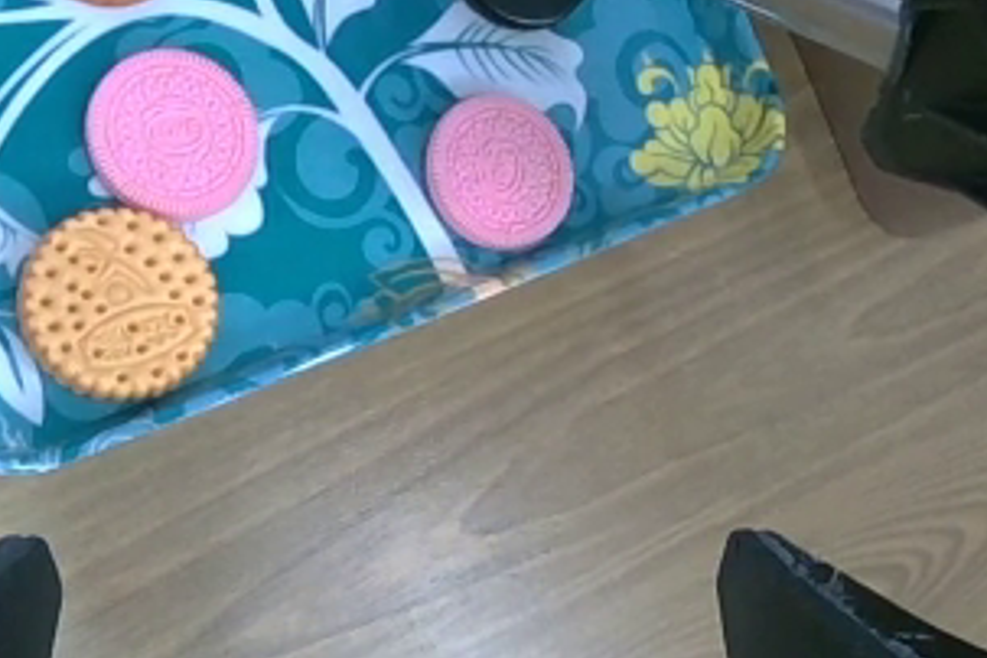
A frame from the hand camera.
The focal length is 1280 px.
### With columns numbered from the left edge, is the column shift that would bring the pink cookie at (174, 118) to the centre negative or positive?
Positive.

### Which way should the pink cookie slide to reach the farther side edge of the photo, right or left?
Right.

